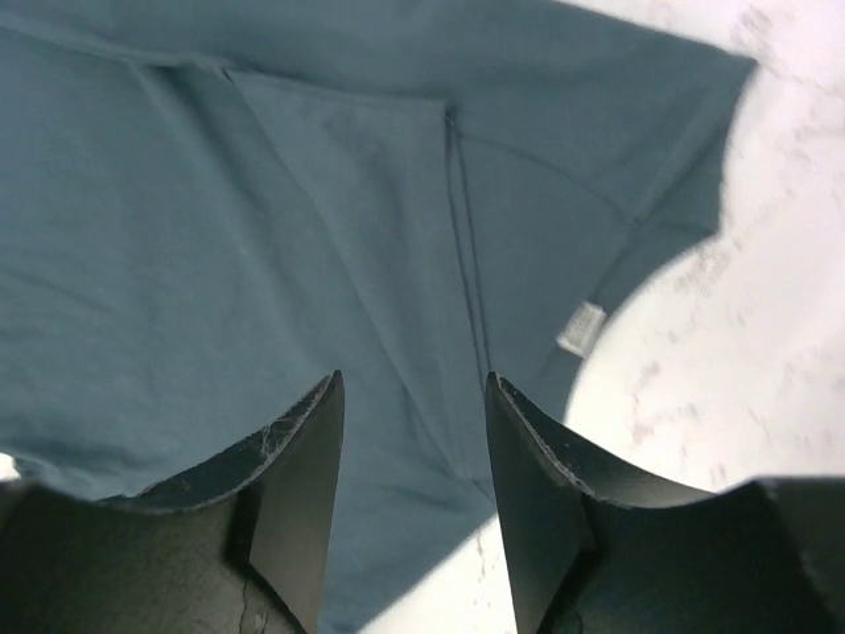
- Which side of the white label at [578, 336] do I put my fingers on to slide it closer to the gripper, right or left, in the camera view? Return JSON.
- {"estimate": "right"}
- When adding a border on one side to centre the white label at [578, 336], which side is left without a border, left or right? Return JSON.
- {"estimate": "left"}
